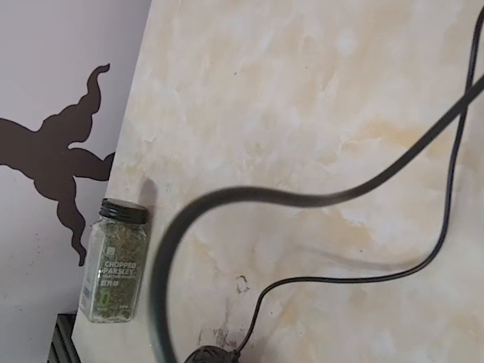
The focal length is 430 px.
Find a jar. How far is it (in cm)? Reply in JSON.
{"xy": [118, 233], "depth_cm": 40.0}
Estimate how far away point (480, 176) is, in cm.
18.1
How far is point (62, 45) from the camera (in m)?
0.496
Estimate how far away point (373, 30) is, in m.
0.232
